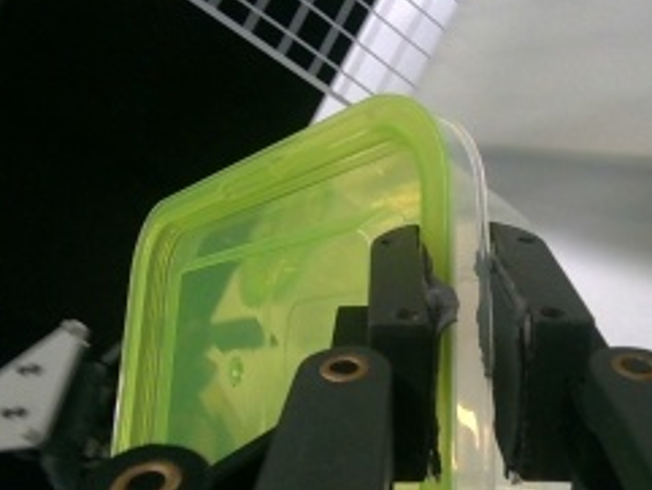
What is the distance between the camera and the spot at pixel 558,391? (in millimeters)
Estimated at 76 mm.
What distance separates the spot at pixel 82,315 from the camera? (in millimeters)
1225 mm or so.
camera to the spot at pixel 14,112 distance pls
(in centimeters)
Approximately 109.2 cm.
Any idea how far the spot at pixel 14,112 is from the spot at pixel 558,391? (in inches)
Roughly 46.8 in in a straight line.
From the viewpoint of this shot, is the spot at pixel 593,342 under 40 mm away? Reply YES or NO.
NO
